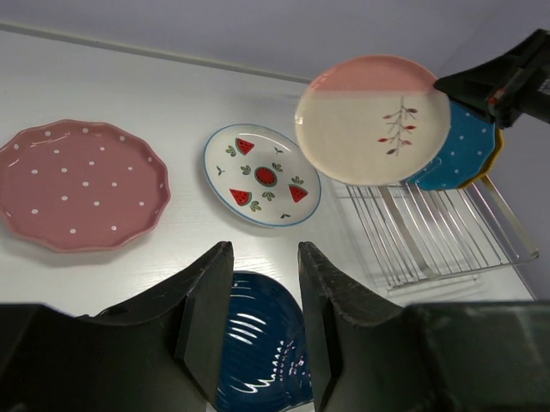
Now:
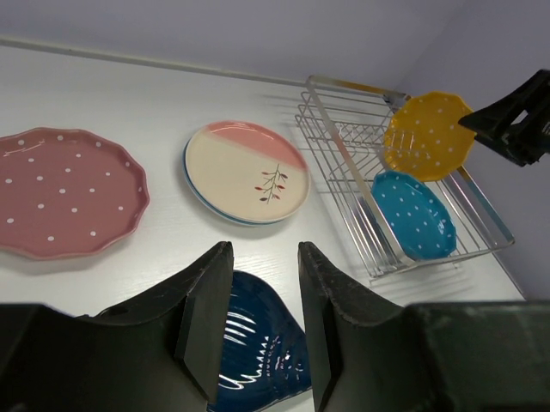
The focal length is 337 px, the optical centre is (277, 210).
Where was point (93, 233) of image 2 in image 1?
[113, 228]
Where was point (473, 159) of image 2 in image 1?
[497, 169]
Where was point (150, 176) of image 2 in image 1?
[172, 172]
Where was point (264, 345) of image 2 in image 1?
[279, 349]
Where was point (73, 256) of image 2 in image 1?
[94, 249]
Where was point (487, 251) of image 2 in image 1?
[508, 264]
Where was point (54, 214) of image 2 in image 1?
[77, 206]
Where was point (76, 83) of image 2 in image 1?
[103, 77]
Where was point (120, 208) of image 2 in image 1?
[141, 203]
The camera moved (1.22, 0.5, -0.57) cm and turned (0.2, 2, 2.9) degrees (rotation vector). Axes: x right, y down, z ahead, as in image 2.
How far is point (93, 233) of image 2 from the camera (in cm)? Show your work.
In image 1: (113, 228)
Lens distortion: small
Without the rotation = (113, 228) rotated by (-0.2, -2, -2.9) degrees = (99, 238)
Shift in x = 99 - 93 = 6 px, too small to triangulate
Estimated depth: about 39.5 cm
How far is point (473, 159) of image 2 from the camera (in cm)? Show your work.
In image 1: (497, 169)
Lens distortion: small
Without the rotation = (497, 169) rotated by (-0.2, -2, -2.9) degrees = (478, 161)
Shift in x = 478 - 473 = 5 px, too small to triangulate
Estimated depth: about 82.8 cm
